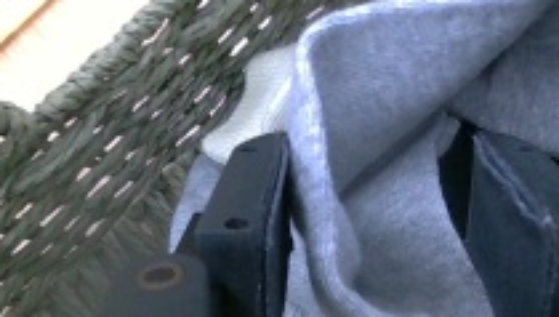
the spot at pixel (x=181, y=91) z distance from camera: 6.5 inches
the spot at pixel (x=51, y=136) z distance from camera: 5.7 inches
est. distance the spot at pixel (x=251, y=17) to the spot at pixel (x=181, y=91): 1.1 inches
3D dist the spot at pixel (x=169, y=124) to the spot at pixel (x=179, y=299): 4.3 inches
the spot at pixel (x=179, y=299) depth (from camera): 2.6 inches
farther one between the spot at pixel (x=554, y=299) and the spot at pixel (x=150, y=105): The spot at pixel (x=150, y=105)
